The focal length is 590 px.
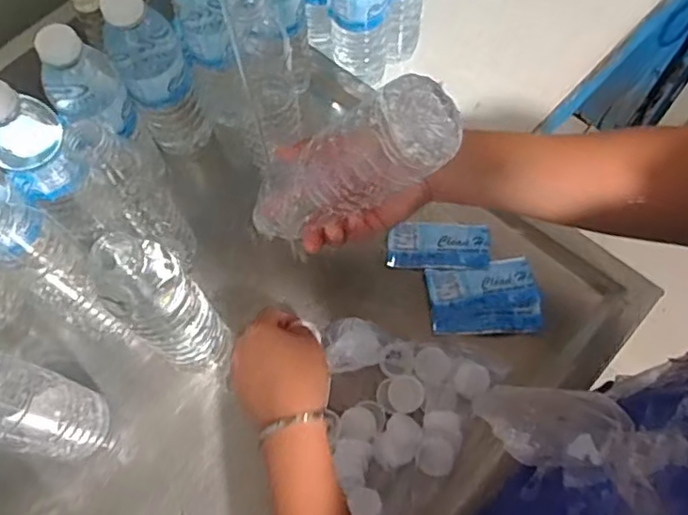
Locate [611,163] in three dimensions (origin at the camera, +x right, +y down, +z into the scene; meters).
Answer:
(0.187, -0.066, 0.417)

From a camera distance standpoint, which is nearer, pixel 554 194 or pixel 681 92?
pixel 554 194

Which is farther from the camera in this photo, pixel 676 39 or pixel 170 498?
pixel 676 39

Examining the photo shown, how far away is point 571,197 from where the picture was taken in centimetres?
43.1

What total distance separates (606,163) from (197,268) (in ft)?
1.219

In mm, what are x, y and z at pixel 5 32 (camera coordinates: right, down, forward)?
(-367, -244, 633)

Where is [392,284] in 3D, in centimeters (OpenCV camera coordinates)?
(4.8, 2.6, 57.6)

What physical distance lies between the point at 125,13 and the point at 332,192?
23.1cm

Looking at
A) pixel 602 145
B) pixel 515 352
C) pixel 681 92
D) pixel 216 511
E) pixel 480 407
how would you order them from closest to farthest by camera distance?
pixel 480 407 → pixel 602 145 → pixel 216 511 → pixel 515 352 → pixel 681 92

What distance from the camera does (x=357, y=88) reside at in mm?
670

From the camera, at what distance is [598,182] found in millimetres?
421

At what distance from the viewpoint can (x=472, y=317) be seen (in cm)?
55.6

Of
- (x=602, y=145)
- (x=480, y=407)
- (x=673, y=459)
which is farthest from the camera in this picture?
(x=602, y=145)

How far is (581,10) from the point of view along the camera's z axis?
807mm

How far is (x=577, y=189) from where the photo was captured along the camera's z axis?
42.7cm

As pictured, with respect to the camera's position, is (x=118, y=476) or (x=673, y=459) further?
(x=118, y=476)

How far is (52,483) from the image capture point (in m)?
0.512

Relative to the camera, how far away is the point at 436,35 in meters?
0.756

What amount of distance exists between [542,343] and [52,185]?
465 millimetres

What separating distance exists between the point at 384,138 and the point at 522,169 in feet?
0.442

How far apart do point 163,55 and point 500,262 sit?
14.31 inches

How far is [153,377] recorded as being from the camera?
1.830 ft

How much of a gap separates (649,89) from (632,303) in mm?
1182
